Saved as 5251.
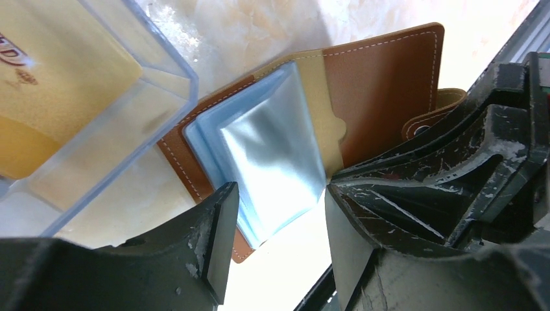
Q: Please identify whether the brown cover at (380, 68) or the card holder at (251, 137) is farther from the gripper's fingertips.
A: the brown cover
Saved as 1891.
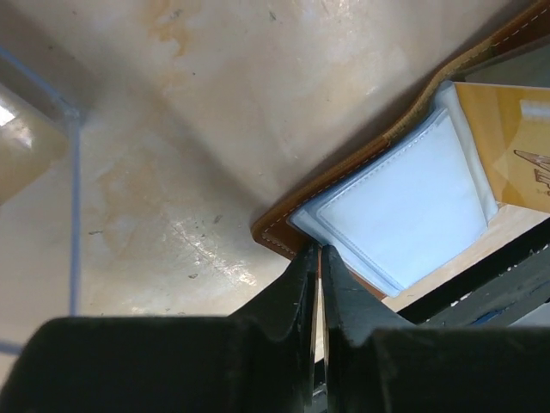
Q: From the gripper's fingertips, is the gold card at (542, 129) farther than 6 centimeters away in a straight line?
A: yes
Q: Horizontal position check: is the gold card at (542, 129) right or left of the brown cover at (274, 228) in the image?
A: right
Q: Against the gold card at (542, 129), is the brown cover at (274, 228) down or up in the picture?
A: down
